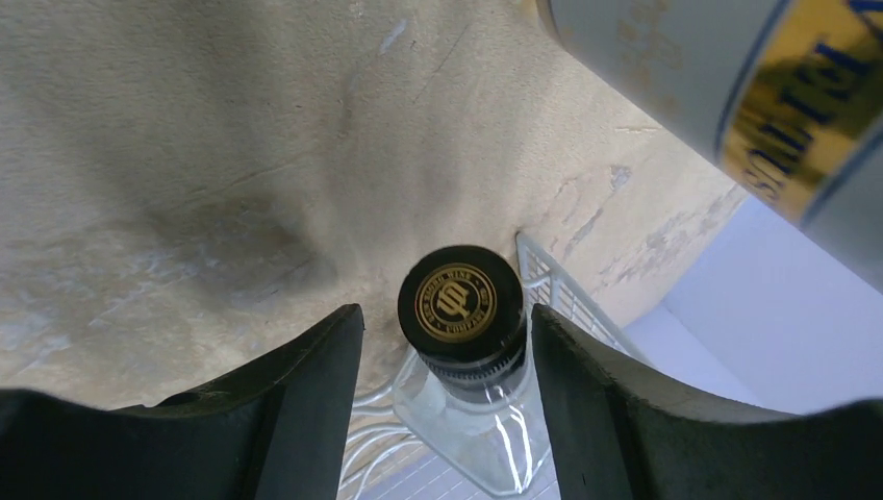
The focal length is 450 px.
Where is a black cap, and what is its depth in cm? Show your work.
Position in the image: (461, 297)
Edge pixels: (402, 328), (524, 320)
Apparent span = √((524 − 402)² + (328 − 320)²) = 122 px
True span ≈ 2.7 cm
Distance from the camera = focal length × true span / apparent span = 450 × 2.7 / 122 = 10.0 cm
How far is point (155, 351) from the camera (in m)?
0.133
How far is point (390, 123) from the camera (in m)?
0.120
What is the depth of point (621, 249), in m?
0.314
